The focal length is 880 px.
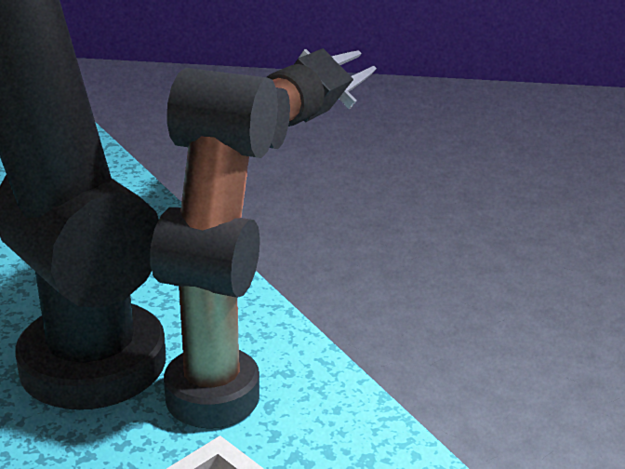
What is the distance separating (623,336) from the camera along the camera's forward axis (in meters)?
2.12

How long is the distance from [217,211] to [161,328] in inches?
7.86

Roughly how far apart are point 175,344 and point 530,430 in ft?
3.67

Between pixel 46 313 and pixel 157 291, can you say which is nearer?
pixel 46 313

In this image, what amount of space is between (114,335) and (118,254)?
0.316 feet

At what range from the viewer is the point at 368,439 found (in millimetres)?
789

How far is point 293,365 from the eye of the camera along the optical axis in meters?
0.88

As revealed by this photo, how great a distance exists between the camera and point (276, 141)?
972 millimetres

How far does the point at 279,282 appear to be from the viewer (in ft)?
7.54

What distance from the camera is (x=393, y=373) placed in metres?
1.97

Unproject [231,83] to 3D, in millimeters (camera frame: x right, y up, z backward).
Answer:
(-66, 123, -715)

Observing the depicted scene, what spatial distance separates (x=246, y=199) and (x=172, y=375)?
192.7 cm

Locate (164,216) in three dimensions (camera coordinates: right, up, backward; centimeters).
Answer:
(-12.5, 1.5, -74.1)

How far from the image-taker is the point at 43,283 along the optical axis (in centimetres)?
79.4

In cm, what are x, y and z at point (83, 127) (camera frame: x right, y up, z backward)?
(-18.9, 8.8, -72.4)

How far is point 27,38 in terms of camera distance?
0.66m

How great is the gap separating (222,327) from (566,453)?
47.31 inches

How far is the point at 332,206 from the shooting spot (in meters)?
2.69

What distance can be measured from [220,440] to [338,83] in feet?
2.05
